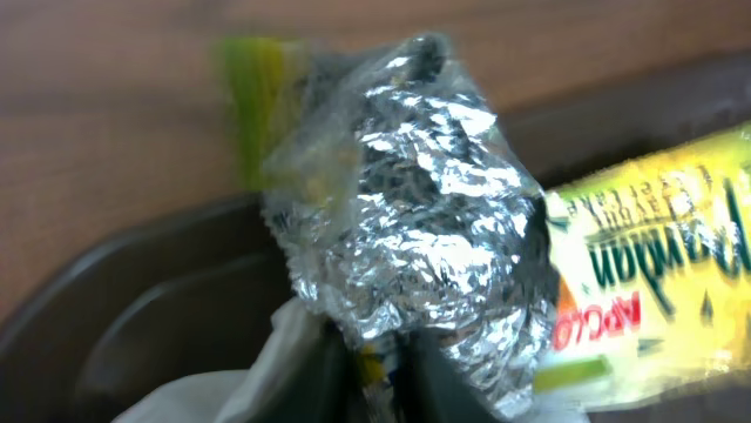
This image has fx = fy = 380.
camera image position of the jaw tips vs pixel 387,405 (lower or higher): higher
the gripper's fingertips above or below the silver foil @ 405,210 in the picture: below
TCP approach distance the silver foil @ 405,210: 2.2 centimetres
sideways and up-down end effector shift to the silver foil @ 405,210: 0.8 centimetres to the right and 2.7 centimetres up
